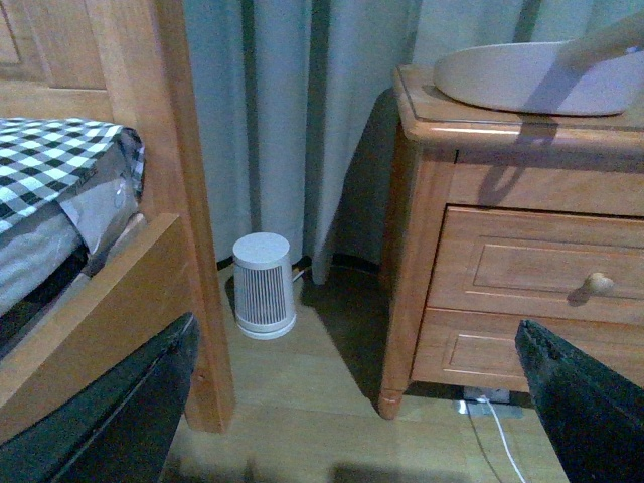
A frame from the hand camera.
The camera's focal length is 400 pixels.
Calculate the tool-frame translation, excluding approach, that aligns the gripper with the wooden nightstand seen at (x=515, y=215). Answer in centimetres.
20.3 centimetres right / 11.8 centimetres down

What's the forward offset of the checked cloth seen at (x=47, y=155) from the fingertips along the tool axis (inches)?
around 9.1 inches

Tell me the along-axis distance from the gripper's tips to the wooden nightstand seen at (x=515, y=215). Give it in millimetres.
around 315 millimetres

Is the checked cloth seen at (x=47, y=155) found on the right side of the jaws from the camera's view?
nope

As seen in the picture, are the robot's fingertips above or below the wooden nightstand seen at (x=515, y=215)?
below

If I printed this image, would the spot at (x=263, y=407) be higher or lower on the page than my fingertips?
lower

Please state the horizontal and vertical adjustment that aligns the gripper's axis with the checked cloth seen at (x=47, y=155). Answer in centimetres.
22.4 centimetres left / 2.5 centimetres down

